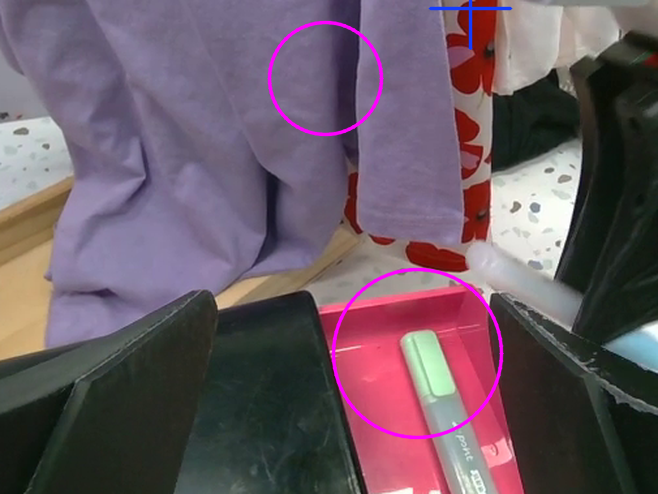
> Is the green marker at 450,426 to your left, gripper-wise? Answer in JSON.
{"result": false}
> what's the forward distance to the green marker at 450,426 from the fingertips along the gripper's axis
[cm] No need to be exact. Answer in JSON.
{"result_cm": 2}
